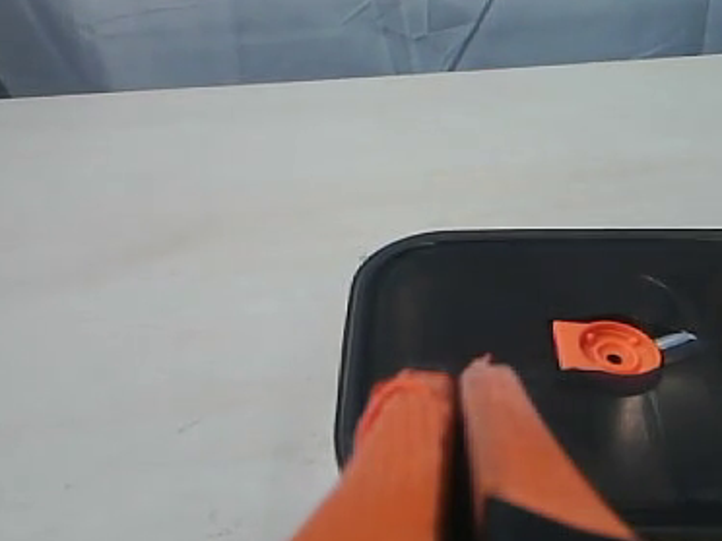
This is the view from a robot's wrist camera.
Which is closer to the camera if you compare the point at (451, 26) and the point at (202, 510)? -> the point at (202, 510)
Could you estimate how much farther the point at (117, 181) is from the camera than the point at (268, 524)? -> about 20.1 cm
Could you estimate how far the valve @ (608, 346) is from the camera? -> about 33.3 cm
how far past the point at (589, 435) is the point at (86, 84), depth-wise -> about 44.5 cm
Tell me the distance from the viewpoint to the point at (369, 493). -> about 8.8 cm
